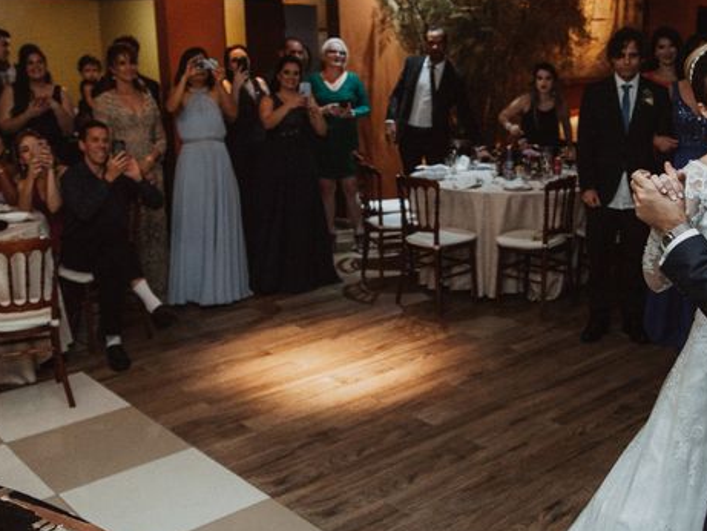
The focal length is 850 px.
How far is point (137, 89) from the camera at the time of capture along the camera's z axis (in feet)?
19.2

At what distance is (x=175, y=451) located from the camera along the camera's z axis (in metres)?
3.87

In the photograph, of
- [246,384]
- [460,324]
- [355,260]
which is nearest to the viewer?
[246,384]

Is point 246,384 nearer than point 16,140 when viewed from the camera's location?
Yes

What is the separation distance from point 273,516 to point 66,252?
2439 millimetres

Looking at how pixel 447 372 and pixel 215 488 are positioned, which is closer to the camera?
pixel 215 488

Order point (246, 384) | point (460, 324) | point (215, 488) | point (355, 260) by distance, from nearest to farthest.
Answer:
point (215, 488)
point (246, 384)
point (460, 324)
point (355, 260)

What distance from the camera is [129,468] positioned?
374 centimetres

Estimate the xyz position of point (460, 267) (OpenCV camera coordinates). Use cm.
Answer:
(78, 2, 616)

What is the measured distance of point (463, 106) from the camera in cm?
713

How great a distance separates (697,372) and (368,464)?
5.95 feet

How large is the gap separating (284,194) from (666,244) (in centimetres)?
460

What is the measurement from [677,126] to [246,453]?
112 inches

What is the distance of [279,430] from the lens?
4.05m

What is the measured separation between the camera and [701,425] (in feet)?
7.11

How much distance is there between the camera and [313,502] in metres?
3.41

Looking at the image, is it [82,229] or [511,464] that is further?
[82,229]

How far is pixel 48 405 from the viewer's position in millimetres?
4481

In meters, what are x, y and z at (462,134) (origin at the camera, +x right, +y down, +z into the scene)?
(0.97, -1.17, 7.49)

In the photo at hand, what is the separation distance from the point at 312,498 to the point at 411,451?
0.55 metres

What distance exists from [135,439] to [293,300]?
2.27 m

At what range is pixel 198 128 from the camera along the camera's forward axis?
581 cm

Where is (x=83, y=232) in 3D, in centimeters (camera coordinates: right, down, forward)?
(-156, -19, 502)
